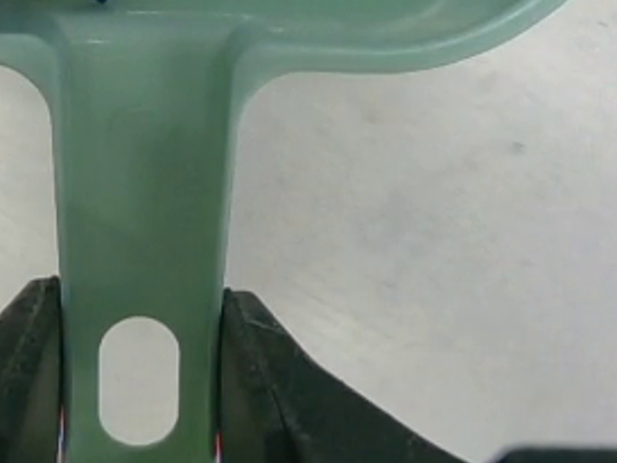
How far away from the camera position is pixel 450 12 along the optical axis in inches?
5.51

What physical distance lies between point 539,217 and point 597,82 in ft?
0.14

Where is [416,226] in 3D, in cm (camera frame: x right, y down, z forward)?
(3.0, -0.2, 26.1)

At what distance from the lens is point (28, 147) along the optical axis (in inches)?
8.67

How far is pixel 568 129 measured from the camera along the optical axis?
0.26m

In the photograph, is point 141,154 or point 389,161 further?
point 389,161

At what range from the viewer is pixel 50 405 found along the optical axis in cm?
11.3

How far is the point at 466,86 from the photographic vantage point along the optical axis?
25.0 centimetres

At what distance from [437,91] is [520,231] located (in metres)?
0.05

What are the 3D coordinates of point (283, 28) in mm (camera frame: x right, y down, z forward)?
(-4, -31, 134)

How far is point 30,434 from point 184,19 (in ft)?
0.22

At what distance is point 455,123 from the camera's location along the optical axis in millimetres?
253

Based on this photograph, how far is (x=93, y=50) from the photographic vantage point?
0.13 metres

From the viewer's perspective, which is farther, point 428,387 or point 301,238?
point 428,387

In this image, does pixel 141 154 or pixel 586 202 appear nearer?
pixel 141 154

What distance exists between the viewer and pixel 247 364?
0.11 metres

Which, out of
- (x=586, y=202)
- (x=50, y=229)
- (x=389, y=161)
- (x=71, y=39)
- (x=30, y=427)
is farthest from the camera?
(x=586, y=202)

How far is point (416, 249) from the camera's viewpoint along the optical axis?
26.4cm

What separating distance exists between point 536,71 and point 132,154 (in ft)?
0.51

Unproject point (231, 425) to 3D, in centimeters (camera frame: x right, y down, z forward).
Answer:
(-0.9, 2.3, 10.7)

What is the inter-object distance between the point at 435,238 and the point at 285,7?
5.21 inches

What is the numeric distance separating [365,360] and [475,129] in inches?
2.93

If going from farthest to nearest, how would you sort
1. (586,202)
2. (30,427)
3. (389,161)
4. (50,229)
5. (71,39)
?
(586,202), (389,161), (50,229), (71,39), (30,427)
